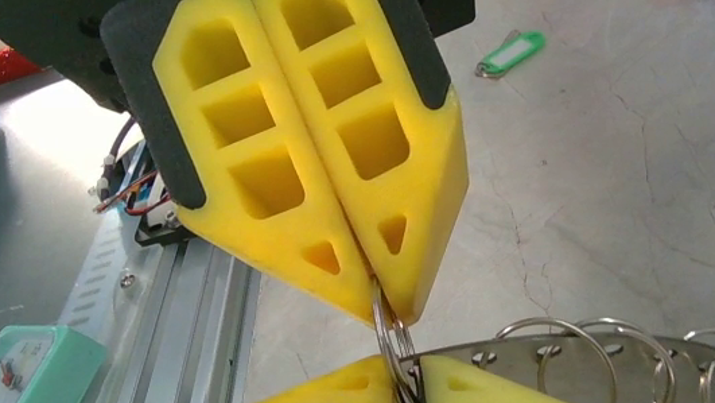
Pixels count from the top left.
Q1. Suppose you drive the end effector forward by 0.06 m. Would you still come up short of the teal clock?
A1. yes

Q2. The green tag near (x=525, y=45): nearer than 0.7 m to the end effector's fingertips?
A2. yes

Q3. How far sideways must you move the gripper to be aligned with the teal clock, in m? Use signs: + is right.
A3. -0.192

